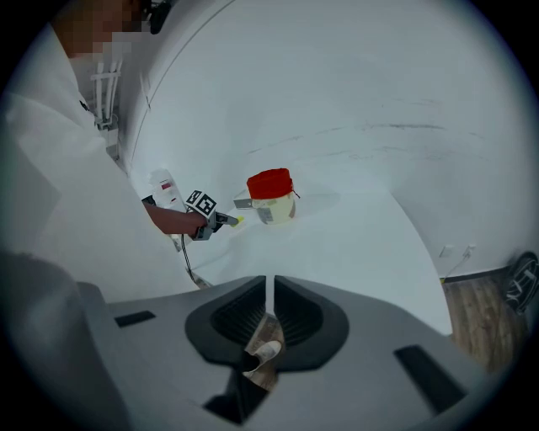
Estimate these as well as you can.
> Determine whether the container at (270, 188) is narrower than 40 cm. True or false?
true
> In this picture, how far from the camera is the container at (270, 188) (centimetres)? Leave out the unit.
45.9
